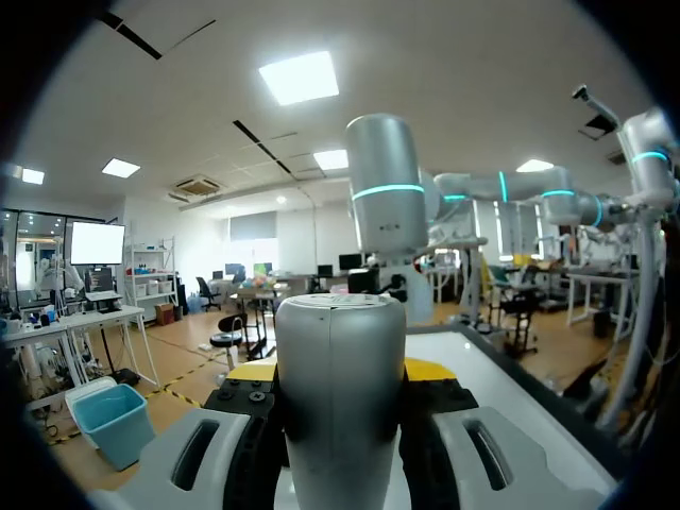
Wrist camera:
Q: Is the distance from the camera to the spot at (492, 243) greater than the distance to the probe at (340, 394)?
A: yes
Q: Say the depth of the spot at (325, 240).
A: about 4.921m
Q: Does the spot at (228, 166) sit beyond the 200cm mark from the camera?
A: yes
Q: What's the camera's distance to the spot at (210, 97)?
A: about 1.370m
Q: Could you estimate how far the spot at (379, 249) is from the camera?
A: about 0.267m
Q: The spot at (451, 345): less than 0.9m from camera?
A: yes
